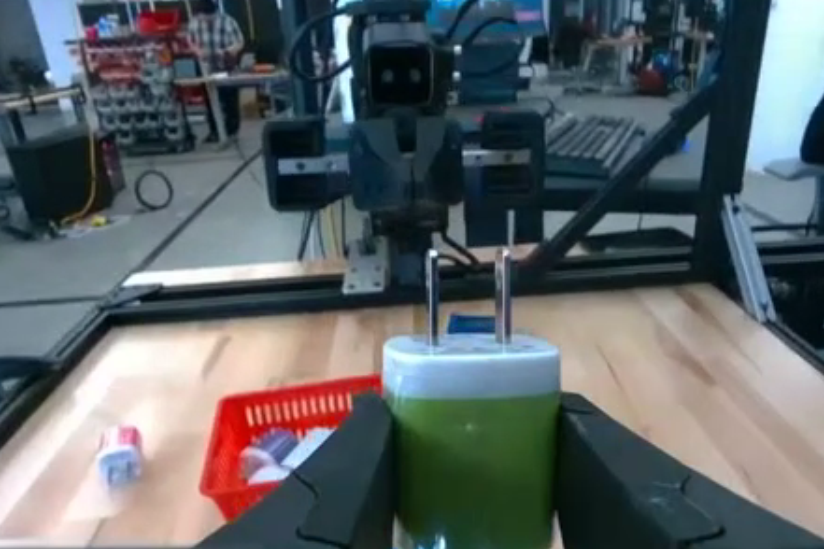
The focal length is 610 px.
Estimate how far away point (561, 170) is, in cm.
96.4
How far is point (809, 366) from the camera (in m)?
0.55
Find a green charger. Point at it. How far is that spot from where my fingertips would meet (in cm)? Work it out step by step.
Where the fingertips would meet: pixel (474, 419), depth ≈ 11.0 cm
Green charger: pixel (469, 447), depth ≈ 9.0 cm
Forward = object depth − fingertip depth = 9.0 − 11.0 = -2.0 cm
Right of the fingertips ≈ -0.2 cm
Down from the fingertips ≈ 0.1 cm
Distance = √(forward² + right² + down²) = √((-2.0)² + (-0.2)² + 0.1²) = 2.0 cm
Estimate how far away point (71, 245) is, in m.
3.58
